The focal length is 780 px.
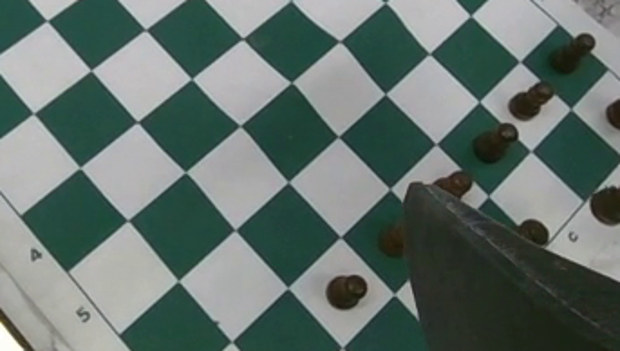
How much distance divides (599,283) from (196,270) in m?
0.29

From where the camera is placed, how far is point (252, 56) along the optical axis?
1.356ft

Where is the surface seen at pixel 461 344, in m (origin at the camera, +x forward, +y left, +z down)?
(0.124, -0.022, 0.025)

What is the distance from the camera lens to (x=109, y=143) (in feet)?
1.25

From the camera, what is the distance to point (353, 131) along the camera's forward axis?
1.358 feet

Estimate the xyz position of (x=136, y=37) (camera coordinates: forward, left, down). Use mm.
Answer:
(403, 92, -73)

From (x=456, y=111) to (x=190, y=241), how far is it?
16.0 cm

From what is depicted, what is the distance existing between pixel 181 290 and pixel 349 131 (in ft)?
0.39

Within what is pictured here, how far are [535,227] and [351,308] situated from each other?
9.5 centimetres

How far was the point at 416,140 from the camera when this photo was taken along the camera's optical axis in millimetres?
421

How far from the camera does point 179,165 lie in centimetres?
38.7

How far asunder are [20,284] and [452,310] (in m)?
0.28

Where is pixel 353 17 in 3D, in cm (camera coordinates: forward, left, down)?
(43.5, -2.3, -8.8)

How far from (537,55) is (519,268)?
1.216ft

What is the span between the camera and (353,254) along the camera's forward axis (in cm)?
39.4

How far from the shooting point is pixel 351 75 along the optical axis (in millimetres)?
423

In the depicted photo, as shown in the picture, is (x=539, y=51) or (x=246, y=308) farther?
(x=539, y=51)

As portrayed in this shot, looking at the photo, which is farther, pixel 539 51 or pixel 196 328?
pixel 539 51

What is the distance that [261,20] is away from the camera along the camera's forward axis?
1.382 ft

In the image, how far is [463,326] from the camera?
123 millimetres
